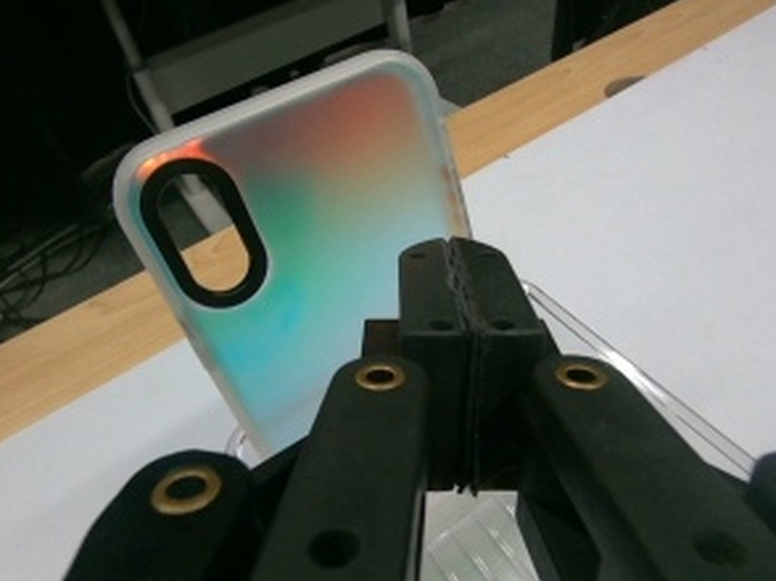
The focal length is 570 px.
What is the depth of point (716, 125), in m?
0.35
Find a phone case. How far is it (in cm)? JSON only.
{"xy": [325, 157], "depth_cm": 12.2}
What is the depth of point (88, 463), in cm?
23.6
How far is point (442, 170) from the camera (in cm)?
13.9
